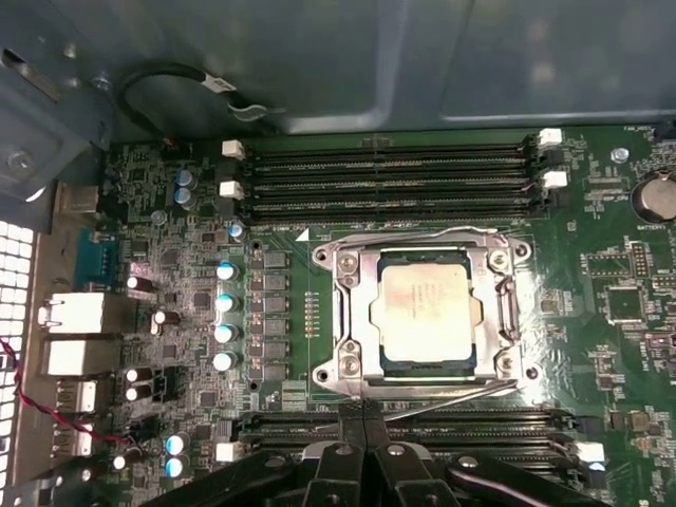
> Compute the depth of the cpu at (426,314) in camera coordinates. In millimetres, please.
186 millimetres
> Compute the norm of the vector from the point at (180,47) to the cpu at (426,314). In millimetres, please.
145 millimetres
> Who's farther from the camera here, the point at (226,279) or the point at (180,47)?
the point at (226,279)
